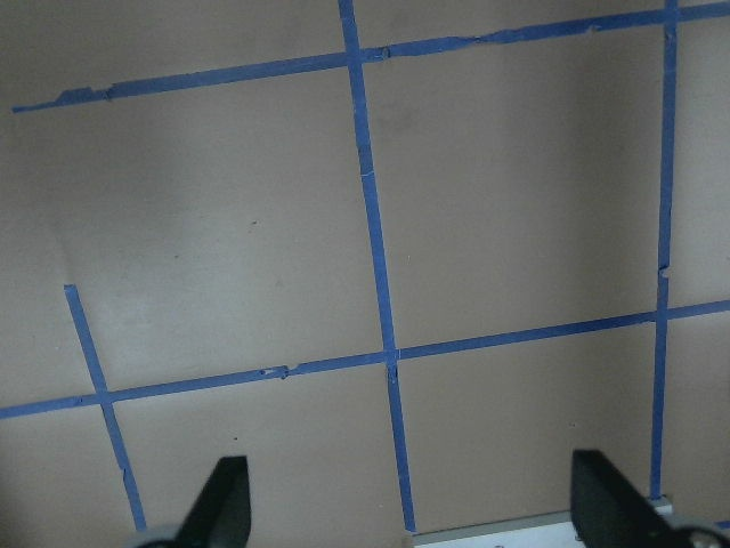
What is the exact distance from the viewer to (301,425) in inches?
18.50

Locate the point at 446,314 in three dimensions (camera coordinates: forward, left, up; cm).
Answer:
(44.8, -6.7, -3.4)

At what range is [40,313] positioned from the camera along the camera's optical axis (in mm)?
427

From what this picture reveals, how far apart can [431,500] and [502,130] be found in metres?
0.340

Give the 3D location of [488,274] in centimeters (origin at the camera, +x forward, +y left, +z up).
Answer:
(44.0, -10.1, 0.0)

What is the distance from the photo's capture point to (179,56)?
0.379 m

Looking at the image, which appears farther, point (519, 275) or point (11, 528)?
point (11, 528)

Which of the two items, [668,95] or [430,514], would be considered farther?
[430,514]

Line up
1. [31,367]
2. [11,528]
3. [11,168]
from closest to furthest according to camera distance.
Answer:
[11,168]
[31,367]
[11,528]

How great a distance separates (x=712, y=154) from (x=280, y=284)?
14.26 inches

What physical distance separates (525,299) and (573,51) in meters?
0.196

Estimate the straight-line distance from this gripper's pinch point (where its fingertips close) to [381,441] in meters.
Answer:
0.333

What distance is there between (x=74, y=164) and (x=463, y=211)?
29.9 cm

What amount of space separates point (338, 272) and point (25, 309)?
253 millimetres

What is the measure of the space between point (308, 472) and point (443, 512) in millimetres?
136

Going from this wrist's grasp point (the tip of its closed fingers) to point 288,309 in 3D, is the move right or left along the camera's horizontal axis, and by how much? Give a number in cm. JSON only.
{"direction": "left", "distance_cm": 7.7}

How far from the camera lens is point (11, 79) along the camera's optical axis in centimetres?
37.7

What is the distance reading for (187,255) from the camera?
0.421 m

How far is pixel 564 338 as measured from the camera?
1.513 ft

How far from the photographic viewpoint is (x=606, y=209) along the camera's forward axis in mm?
430

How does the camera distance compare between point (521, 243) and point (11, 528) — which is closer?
point (521, 243)

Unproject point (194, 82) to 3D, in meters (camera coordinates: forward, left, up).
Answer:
(0.385, 0.125, 0.139)

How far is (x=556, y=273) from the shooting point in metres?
0.443

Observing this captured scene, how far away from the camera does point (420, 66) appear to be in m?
0.391

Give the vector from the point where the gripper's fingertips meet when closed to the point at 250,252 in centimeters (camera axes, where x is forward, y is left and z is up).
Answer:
(26.3, 10.5, 7.5)

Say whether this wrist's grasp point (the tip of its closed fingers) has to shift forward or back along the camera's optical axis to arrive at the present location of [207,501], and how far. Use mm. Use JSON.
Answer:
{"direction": "back", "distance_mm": 40}

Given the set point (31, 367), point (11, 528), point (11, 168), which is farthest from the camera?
point (11, 528)
